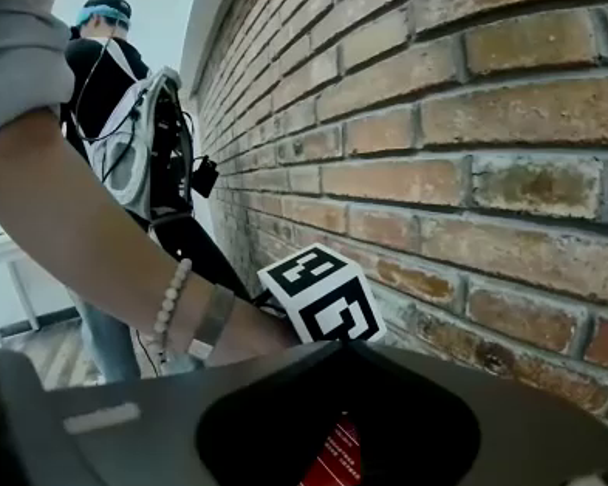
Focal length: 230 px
(1) I'm trying to tell which is farther from the camera, the spot at pixel column 285, row 180 or the spot at pixel column 305, row 277.
[A] the spot at pixel column 305, row 277
[B] the spot at pixel column 285, row 180
Solution: B
(2) I'm trying to tell which is farther from the camera, the spot at pixel column 229, row 232 or the spot at pixel column 412, row 215.
[A] the spot at pixel column 229, row 232
[B] the spot at pixel column 412, row 215
Solution: A
(3) I'm trying to tell which is farther from the camera, the spot at pixel column 471, row 239 or the spot at pixel column 505, row 246.
[A] the spot at pixel column 471, row 239
[B] the spot at pixel column 505, row 246
Solution: A
(4) Estimate how far from the lens the spot at pixel column 478, row 191 is.
[A] 16.9 centimeters
[B] 30.0 centimeters
[C] 53.2 centimeters
Solution: A
(5) What is the Euclidean distance between the spot at pixel column 229, row 232 and the spot at pixel column 471, row 239?
[A] 28.8 centimeters
[B] 45.7 centimeters
[C] 114.5 centimeters
[D] 72.3 centimeters
Solution: C
(6) Judging from the image, how far is the spot at pixel column 505, row 246 from the spot at pixel column 478, row 191?
[A] 5.6 centimeters
[B] 10.7 centimeters
Solution: A
(7) Please determine how far apart the spot at pixel column 285, row 180 and the spot at pixel column 305, row 277 are.
[A] 151.3 centimeters
[B] 74.4 centimeters
[C] 36.5 centimeters
Solution: C
